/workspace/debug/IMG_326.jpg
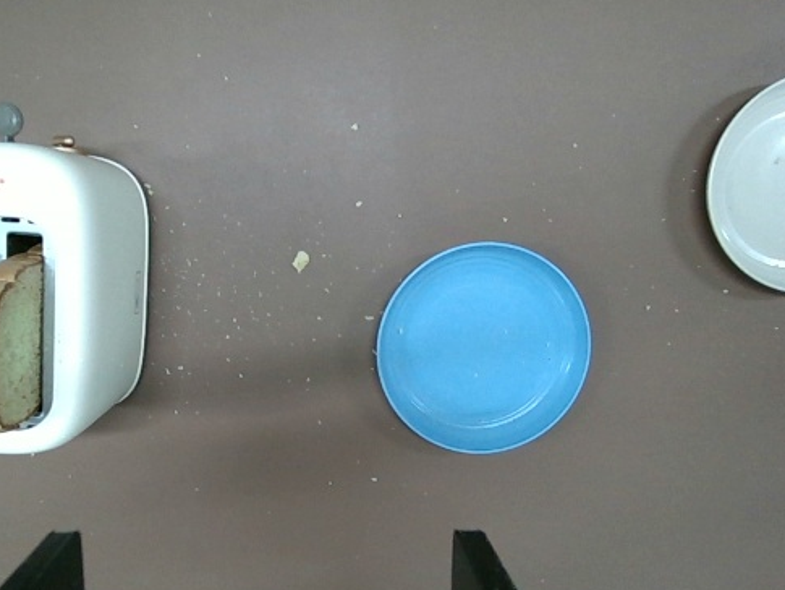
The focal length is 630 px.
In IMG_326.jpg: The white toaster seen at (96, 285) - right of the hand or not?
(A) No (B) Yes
(A) No
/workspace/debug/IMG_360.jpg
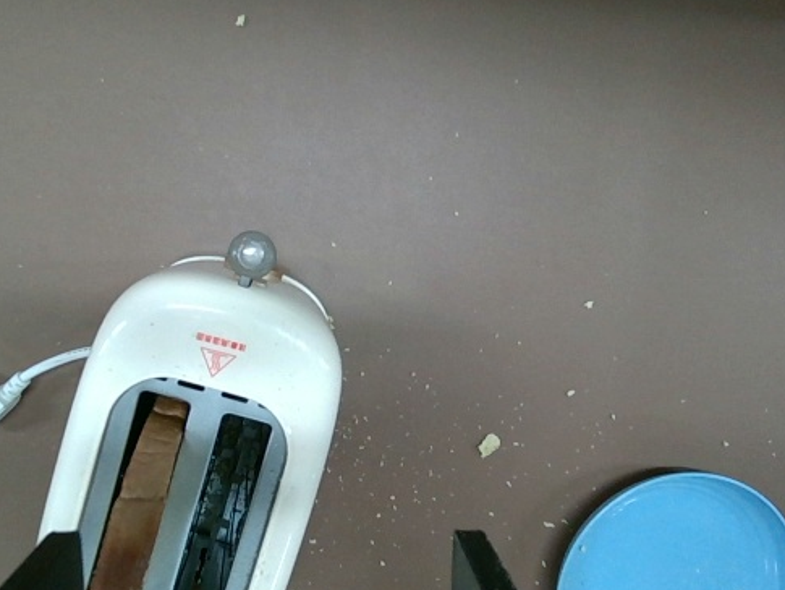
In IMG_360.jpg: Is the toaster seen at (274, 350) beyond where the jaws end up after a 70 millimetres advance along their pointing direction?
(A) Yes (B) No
(A) Yes
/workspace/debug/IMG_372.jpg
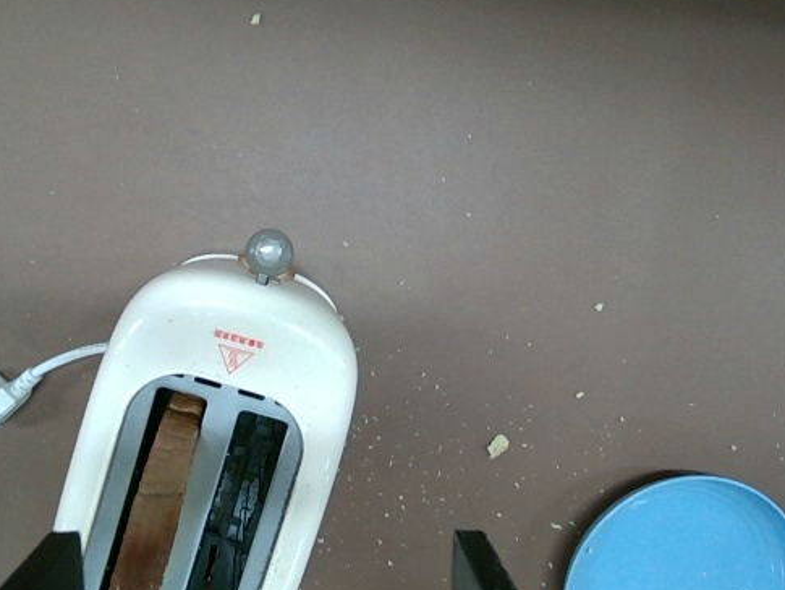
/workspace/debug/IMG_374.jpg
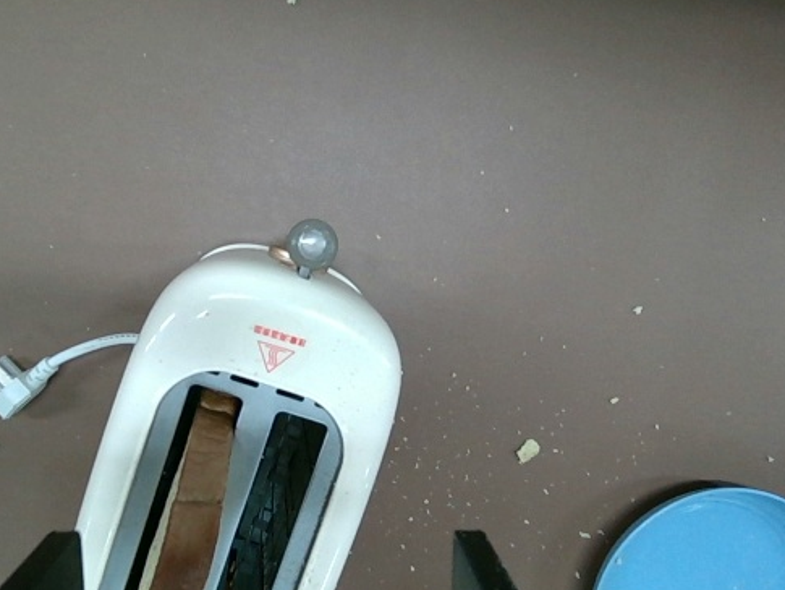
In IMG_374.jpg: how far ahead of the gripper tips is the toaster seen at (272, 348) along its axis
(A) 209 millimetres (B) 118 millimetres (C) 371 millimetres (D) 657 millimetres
(B) 118 millimetres
